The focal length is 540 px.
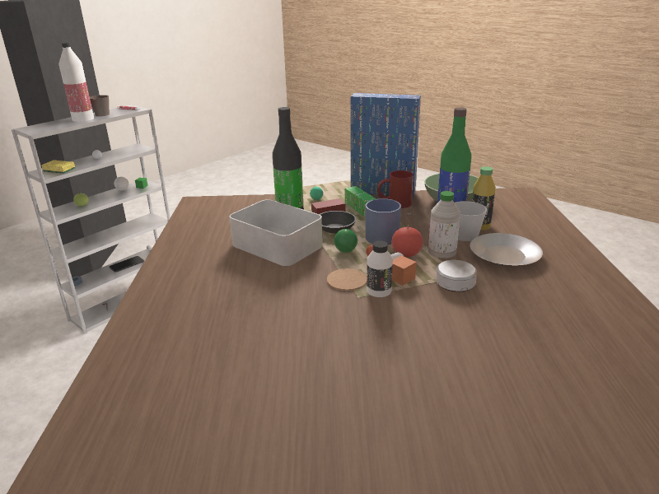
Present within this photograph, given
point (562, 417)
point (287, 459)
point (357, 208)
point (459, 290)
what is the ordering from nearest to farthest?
point (287, 459) → point (562, 417) → point (459, 290) → point (357, 208)

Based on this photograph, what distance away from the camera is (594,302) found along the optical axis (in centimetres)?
108.9

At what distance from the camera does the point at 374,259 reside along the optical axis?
1.090 m

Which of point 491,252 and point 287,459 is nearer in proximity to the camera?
point 287,459

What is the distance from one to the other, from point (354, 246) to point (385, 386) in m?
0.459

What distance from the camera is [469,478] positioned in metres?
0.721

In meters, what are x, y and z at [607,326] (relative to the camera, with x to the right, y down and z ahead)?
(0.525, 0.150, 1.016)

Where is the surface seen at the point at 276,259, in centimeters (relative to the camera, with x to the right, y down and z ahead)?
(-12.4, 3.0, 125.3)

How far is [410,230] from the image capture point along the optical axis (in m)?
1.247

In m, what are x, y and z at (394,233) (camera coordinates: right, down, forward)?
(0.159, -0.033, 1.324)

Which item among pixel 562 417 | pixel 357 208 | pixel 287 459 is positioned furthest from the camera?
pixel 357 208

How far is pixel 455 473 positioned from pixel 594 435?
22.4 cm

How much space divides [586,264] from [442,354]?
1.622 ft

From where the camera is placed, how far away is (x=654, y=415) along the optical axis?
2.674ft

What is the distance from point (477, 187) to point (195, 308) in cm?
74.9

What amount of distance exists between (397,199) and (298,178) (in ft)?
0.985

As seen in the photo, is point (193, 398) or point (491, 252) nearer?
point (193, 398)

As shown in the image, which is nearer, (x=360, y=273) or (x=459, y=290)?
(x=459, y=290)

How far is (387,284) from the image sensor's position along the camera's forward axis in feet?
3.648

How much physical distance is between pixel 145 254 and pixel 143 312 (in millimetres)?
1813

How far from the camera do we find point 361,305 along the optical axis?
1.098 m

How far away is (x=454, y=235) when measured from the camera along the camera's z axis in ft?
4.080

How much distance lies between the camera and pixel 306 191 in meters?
1.663
